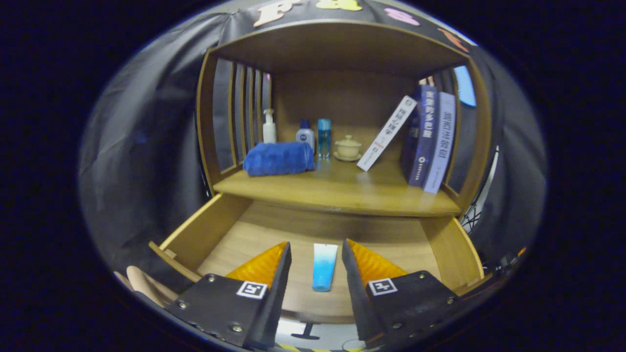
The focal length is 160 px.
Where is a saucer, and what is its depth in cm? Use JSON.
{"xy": [347, 159], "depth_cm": 46.2}
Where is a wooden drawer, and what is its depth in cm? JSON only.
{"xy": [205, 230], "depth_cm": 25.2}
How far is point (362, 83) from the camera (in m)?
0.42
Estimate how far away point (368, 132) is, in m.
0.50
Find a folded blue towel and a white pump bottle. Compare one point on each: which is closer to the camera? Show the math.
Folded blue towel: at (279, 159), depth ≈ 34.8 cm
White pump bottle: at (269, 127), depth ≈ 46.9 cm
Comparison: 34.8 < 46.9
Answer: folded blue towel
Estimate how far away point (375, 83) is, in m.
0.41
